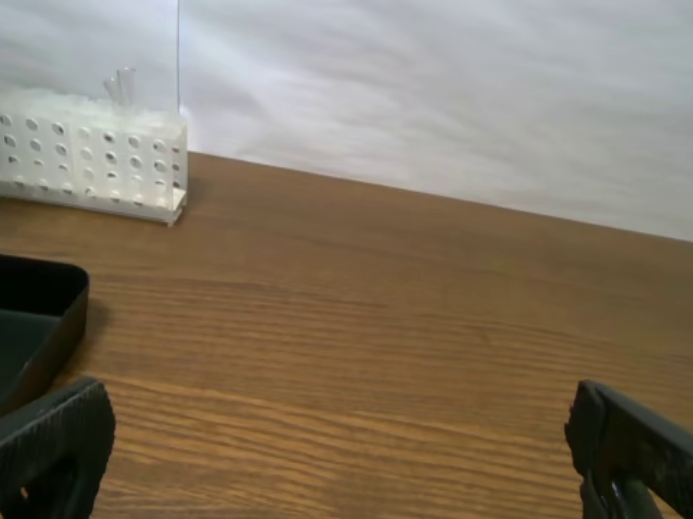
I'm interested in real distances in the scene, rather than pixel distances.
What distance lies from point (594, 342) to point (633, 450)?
0.388 meters

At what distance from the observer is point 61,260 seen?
15.09 inches

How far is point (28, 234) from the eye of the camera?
406 millimetres

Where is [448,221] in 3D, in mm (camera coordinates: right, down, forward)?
(123, -46, 577)

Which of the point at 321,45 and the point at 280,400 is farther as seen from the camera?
the point at 321,45

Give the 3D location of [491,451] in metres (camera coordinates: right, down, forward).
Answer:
(0.093, 0.123, 0.302)

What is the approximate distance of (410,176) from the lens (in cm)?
62.9

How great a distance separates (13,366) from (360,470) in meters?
0.221

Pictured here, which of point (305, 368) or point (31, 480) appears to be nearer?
point (31, 480)

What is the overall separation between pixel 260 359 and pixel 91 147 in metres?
0.259

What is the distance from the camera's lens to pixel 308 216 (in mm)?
523

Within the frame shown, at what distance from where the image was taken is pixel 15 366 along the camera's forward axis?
0.286 meters

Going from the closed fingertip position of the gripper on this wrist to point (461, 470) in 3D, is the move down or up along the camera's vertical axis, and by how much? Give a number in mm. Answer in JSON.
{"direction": "down", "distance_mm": 97}

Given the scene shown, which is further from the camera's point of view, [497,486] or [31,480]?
[497,486]

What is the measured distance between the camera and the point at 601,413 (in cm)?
8.7

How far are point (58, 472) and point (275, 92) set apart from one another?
54.9 centimetres

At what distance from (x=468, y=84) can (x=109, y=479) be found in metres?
0.528

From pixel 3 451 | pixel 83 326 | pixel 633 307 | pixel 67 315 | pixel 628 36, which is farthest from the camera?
pixel 628 36

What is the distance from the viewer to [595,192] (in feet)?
2.065

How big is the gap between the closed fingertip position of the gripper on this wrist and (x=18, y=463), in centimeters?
5.7

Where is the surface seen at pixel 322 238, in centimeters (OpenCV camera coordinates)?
(-2.5, -2.2, 48.9)

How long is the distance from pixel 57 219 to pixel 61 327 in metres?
0.202

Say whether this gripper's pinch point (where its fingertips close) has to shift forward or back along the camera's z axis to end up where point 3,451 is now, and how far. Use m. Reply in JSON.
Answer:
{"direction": "back", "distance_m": 0.029}

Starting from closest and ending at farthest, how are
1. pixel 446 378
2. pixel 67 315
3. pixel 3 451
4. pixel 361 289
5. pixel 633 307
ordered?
pixel 3 451, pixel 67 315, pixel 446 378, pixel 361 289, pixel 633 307

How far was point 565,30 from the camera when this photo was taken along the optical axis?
20.71 inches

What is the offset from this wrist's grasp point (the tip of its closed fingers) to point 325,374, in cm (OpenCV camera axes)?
(-1.3, 4.9, 23.2)

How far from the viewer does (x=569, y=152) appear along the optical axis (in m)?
0.601
